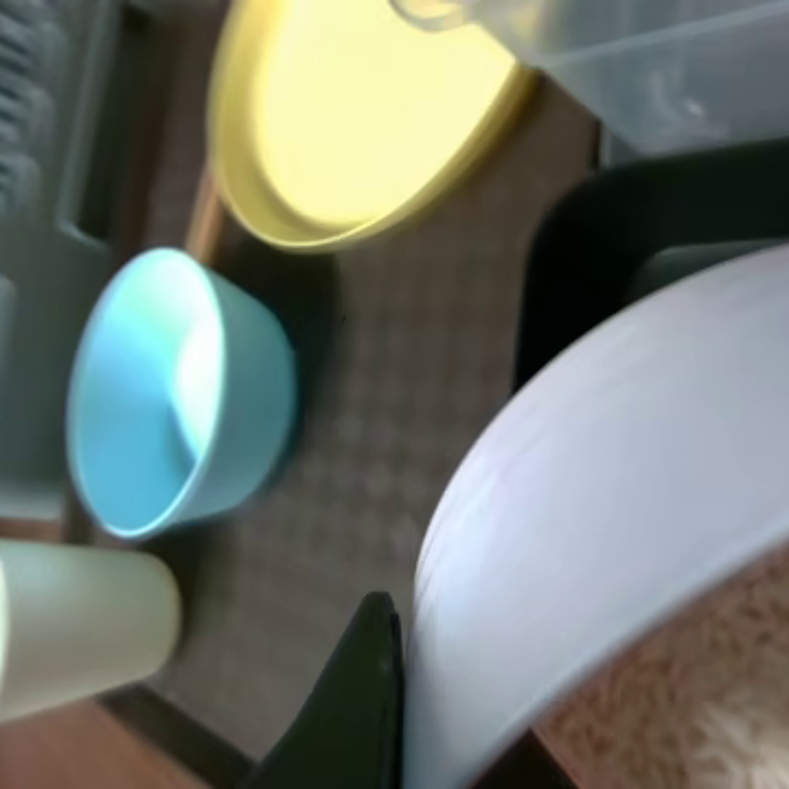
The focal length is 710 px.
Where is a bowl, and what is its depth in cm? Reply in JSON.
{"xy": [183, 386], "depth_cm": 34.5}
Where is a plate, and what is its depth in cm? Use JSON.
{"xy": [362, 101], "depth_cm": 29.5}
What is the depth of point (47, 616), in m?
0.284
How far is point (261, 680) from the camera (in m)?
0.287
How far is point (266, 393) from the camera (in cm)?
28.5
